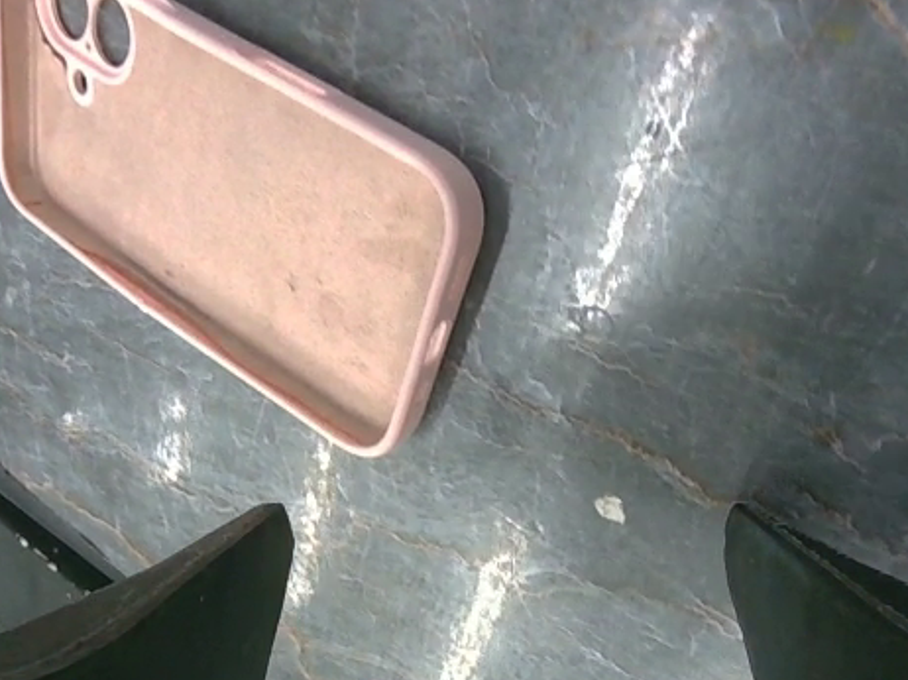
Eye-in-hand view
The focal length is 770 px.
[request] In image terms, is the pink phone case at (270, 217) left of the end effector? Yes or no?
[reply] yes
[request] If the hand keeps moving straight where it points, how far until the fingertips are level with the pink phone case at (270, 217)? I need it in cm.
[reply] 8.0 cm
